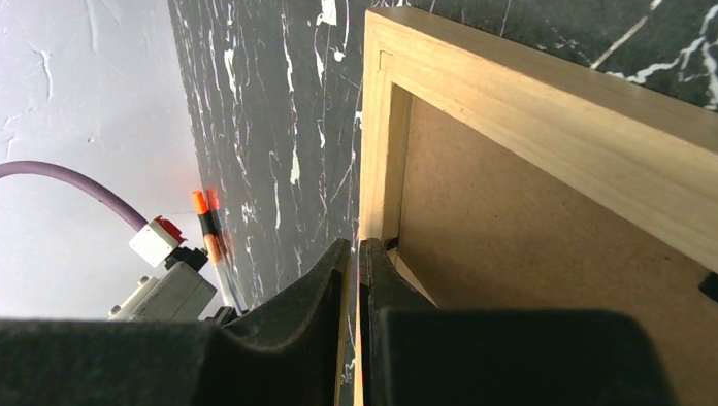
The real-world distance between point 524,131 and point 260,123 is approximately 240 mm.
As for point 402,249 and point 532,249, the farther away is point 402,249.
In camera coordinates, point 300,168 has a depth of 251 mm.
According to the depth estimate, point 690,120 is 63 mm from the camera.
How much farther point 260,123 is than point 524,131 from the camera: 216 mm.
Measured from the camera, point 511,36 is 97 mm away.
